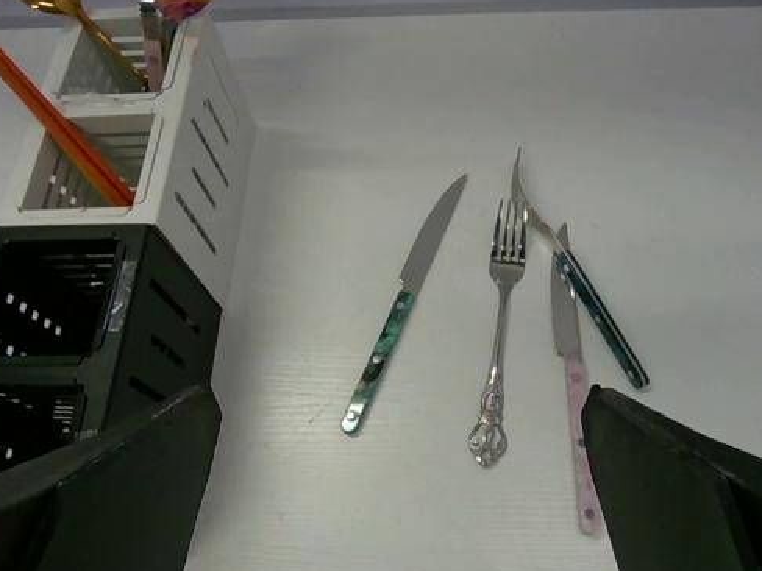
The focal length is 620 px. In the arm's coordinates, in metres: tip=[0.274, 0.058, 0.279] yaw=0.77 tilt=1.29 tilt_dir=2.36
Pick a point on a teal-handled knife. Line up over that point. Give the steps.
Teal-handled knife: pixel (398, 309)
Going straight down, the gripper lands at: (437, 524)
Error right in the picture ~ -0.026 m
Error up in the picture ~ 0.153 m
Picture right, in the arm's axes = (cos(yaw), sin(yaw)) = (cos(0.77), sin(0.77)) = (0.718, 0.696)
Picture up, in the arm's axes = (-sin(yaw), cos(yaw)) = (-0.696, 0.718)
Move = error right * picture right + error up * picture up = -0.026 * (0.718, 0.696) + 0.153 * (-0.696, 0.718) = (-0.125, 0.092) m
New position = tip + move = (0.274, 0.058) + (-0.125, 0.092) = (0.149, 0.150) m
Distance to move = sqrt((-0.125)**2 + 0.092**2) = 0.155 m
Lined up before the move (within 0.02 m)? 0.155 >= 0.02, so no
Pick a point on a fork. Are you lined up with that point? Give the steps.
Fork: pixel (508, 272)
Going straight down, the gripper lands at: (437, 524)
Error right in the picture ~ 0.059 m
Error up in the picture ~ 0.183 m
Picture right, in the arm's axes = (cos(yaw), sin(yaw)) = (cos(0.77), sin(0.77)) = (0.718, 0.696)
Picture up, in the arm's axes = (-sin(yaw), cos(yaw)) = (-0.696, 0.718)
Move = error right * picture right + error up * picture up = 0.059 * (0.718, 0.696) + 0.183 * (-0.696, 0.718) = (-0.085, 0.172) m
New position = tip + move = (0.274, 0.058) + (-0.085, 0.172) = (0.189, 0.230) m
Distance to move = sqrt((-0.085)**2 + 0.172**2) = 0.192 m
Lined up (within 0.02 m)? 0.192 >= 0.02, so no
